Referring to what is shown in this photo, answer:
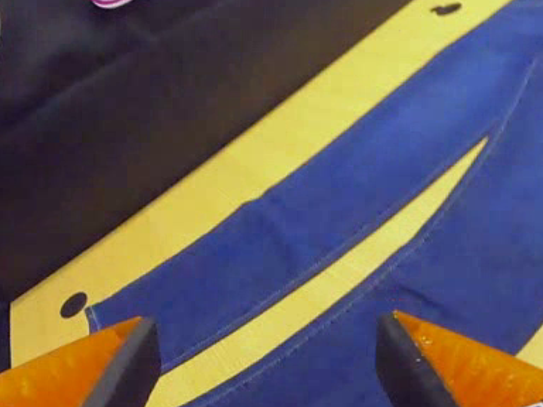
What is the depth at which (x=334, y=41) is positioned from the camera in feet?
2.178

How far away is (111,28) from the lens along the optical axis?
0.477m

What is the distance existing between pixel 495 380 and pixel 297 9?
0.626 m

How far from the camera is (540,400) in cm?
8.5

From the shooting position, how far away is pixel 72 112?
501 mm

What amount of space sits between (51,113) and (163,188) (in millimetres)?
201

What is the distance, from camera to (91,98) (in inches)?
19.95

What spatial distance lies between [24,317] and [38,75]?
380mm

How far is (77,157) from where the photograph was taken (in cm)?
53.4

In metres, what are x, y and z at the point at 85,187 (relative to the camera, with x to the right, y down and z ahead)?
(-0.244, -0.017, 0.561)

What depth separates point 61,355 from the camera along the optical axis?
118mm

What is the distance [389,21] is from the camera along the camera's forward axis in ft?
2.387

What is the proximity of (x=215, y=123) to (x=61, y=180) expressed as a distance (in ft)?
0.757

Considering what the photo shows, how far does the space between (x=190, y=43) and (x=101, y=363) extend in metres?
0.516

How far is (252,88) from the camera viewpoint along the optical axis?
624 mm

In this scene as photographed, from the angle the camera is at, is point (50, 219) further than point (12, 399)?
Yes

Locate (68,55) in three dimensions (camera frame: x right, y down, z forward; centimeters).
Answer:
(-24.0, -18.8, 46.5)

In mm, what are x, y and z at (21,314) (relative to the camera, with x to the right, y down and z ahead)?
(-351, 198, 567)
